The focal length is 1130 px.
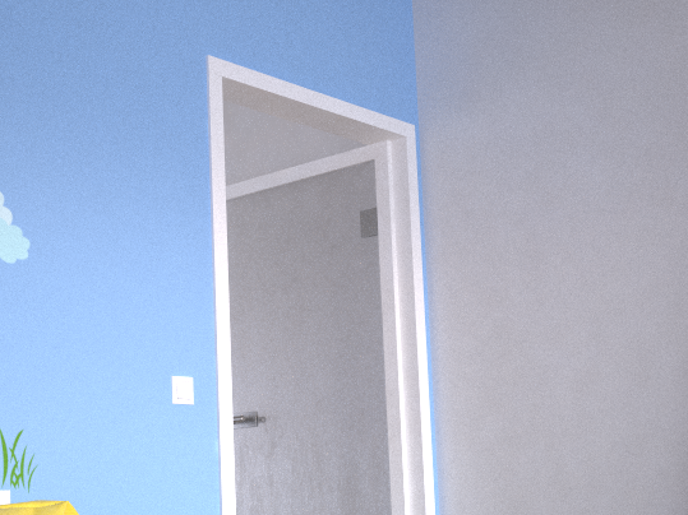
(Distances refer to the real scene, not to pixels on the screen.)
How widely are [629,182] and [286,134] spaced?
158cm

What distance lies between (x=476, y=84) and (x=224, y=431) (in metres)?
1.65

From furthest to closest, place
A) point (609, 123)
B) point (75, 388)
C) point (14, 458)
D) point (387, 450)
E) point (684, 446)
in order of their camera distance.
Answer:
point (387, 450), point (609, 123), point (684, 446), point (75, 388), point (14, 458)

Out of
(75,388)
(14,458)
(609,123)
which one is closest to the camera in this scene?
(14,458)

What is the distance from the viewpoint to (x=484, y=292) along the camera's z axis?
4027 millimetres

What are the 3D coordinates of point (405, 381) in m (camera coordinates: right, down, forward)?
(0.22, 0.45, 4.09)

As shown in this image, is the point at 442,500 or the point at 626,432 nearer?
the point at 626,432

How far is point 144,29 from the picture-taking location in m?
3.35

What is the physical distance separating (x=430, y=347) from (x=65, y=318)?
5.27 feet

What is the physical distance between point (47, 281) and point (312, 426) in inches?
64.1

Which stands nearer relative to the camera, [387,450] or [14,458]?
[14,458]

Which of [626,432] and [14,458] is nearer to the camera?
[14,458]

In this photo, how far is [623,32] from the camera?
3.82 m

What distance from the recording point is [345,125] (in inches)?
160

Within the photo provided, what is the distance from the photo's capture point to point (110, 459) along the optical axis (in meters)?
2.97

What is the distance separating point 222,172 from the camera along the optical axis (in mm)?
3477

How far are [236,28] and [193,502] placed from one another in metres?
1.51

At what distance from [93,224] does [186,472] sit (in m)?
0.75

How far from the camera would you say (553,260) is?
12.7ft

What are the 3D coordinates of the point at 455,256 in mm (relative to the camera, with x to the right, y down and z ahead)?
(396, 1, 4133)

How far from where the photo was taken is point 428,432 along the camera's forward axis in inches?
159

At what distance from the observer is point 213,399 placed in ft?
10.8

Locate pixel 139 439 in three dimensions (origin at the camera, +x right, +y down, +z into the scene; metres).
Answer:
(-0.56, 0.50, 3.06)
